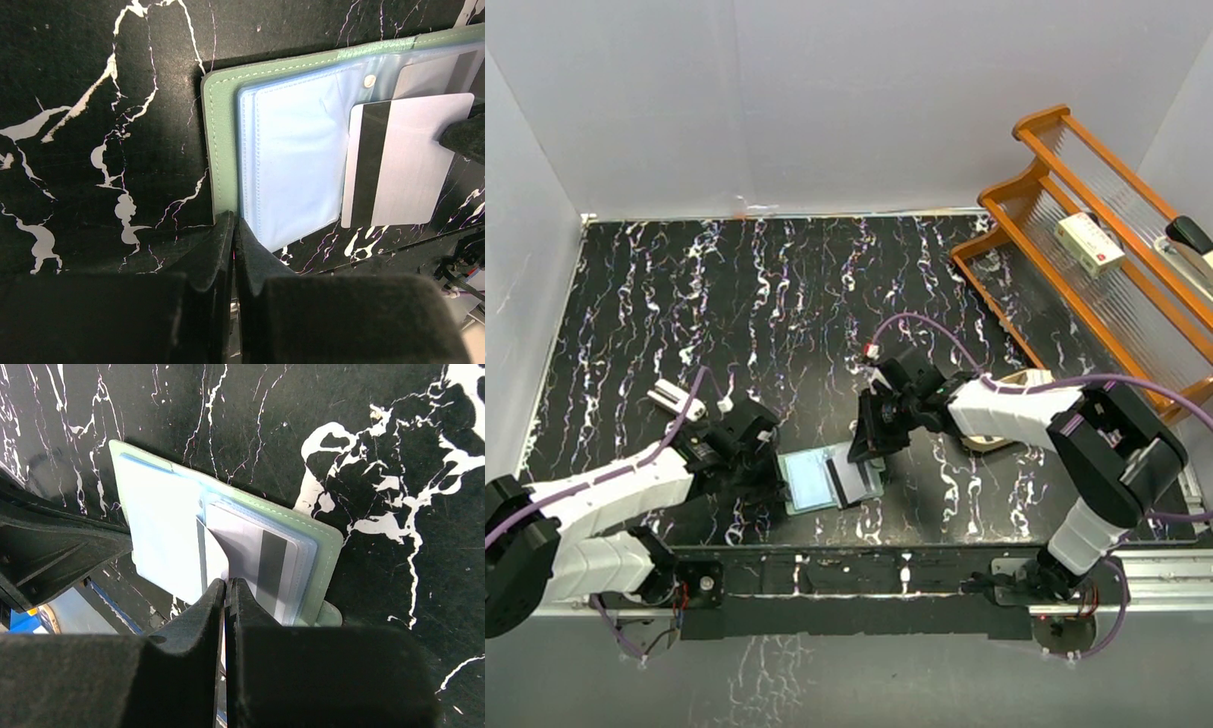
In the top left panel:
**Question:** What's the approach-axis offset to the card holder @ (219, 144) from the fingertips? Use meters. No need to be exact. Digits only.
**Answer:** 0.01

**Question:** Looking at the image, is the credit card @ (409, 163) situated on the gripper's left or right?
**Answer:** right

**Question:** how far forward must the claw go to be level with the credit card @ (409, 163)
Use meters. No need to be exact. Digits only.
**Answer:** 0.03

